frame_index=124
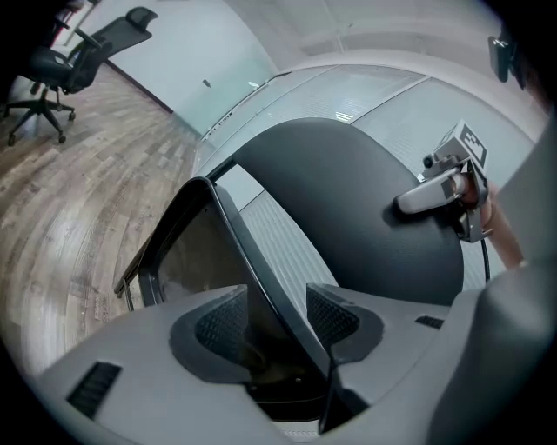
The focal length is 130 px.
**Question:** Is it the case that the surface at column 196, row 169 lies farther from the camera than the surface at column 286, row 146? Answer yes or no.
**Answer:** yes

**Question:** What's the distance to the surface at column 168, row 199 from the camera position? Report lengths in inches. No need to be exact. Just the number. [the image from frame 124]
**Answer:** 37

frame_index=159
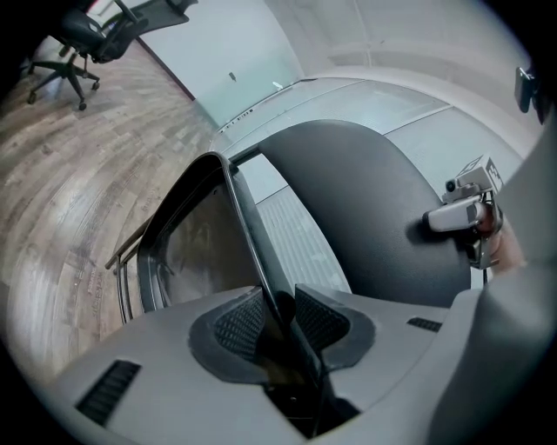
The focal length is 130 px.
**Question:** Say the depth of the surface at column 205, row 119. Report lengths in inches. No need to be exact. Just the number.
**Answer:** 89

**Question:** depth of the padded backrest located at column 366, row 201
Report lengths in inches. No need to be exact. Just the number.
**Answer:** 5

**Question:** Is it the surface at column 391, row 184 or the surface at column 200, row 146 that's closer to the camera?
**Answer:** surface at column 391, row 184

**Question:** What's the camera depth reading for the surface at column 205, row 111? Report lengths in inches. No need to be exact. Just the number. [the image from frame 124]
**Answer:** 86

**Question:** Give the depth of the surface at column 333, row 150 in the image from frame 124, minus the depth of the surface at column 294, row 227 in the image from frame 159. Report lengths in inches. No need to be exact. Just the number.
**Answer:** -14

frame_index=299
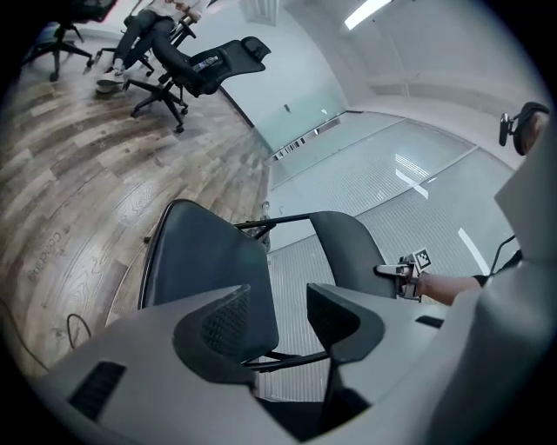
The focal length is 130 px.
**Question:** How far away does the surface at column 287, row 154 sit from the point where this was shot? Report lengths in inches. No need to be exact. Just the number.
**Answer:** 104

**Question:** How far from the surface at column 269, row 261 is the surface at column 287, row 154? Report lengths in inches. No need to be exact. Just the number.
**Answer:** 93

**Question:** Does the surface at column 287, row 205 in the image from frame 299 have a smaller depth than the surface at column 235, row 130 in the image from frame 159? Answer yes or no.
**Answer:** yes

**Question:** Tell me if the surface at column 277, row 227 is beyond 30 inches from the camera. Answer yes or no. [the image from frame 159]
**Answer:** no

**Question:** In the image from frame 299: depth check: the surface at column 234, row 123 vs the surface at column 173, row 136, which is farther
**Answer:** surface at column 234, row 123

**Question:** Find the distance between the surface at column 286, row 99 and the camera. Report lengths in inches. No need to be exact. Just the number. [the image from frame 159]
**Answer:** 60

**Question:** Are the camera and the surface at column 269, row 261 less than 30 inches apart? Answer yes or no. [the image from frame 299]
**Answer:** no

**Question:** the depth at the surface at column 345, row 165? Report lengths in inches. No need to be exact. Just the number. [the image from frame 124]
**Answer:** 7

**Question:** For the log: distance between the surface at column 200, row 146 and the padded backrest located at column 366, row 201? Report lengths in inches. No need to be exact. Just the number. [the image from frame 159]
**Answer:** 86

